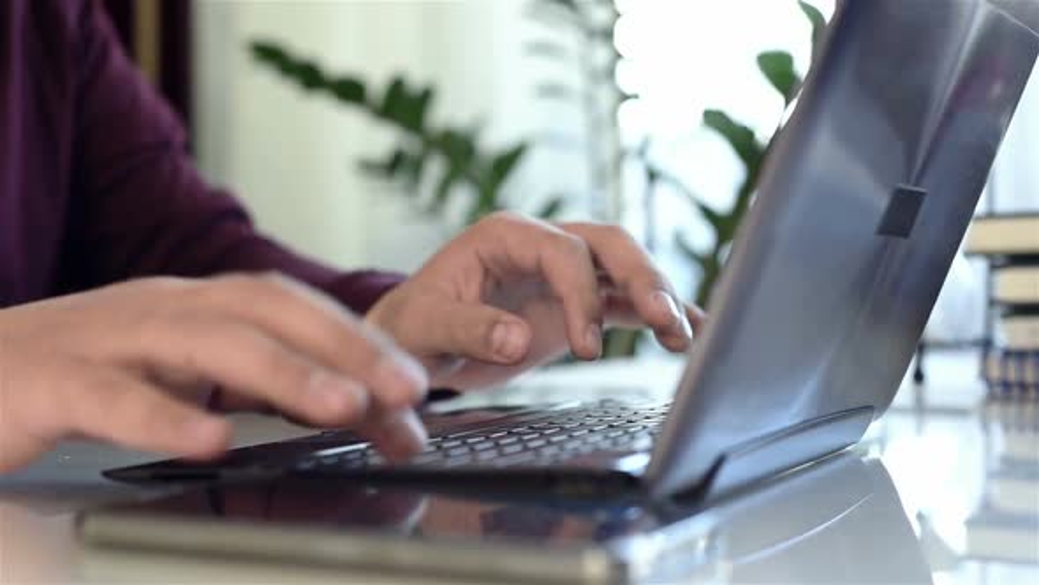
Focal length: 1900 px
What's the camera depth reading for the laptop hinge @ x=781, y=451, in centimetres? -> 76.6
What depth does the camera see the laptop keyboard @ x=515, y=441 at, in centimetres? -> 77.7
